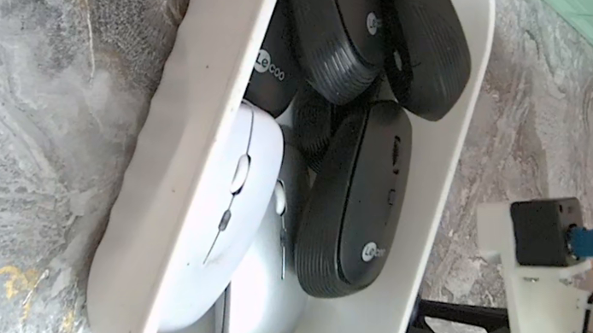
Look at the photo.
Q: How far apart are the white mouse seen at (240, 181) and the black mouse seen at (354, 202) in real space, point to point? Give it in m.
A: 0.066
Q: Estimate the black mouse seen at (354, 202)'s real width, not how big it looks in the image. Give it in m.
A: 0.044
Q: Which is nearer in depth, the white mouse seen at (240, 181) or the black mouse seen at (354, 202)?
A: white mouse
